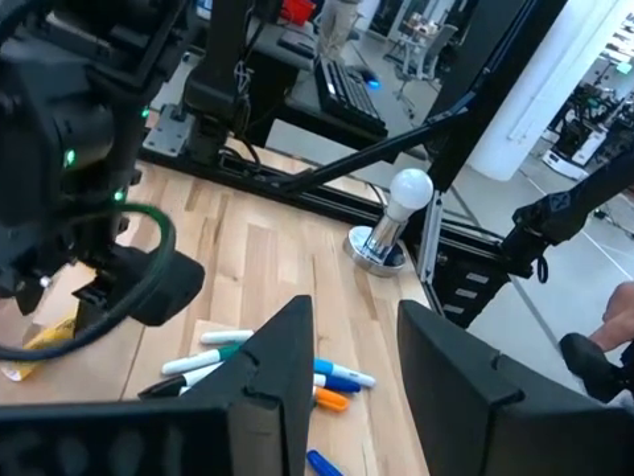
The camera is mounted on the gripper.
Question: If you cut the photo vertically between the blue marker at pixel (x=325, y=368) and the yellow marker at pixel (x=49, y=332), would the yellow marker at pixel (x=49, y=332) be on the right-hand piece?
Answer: No.

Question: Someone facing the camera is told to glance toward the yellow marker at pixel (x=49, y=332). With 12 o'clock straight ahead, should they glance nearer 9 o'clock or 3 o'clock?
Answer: 3 o'clock.

